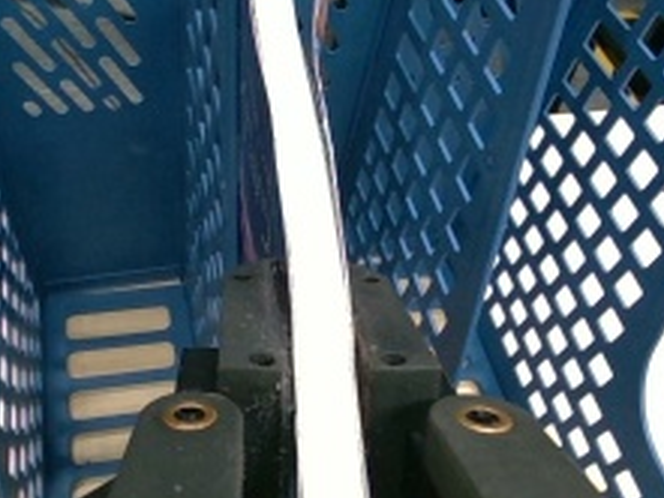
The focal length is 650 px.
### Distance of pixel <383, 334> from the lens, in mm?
91 mm

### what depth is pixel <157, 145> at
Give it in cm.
29.5 cm

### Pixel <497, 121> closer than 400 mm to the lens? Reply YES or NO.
YES

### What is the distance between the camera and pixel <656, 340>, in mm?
269 mm

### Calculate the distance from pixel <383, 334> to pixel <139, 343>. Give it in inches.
11.4 in

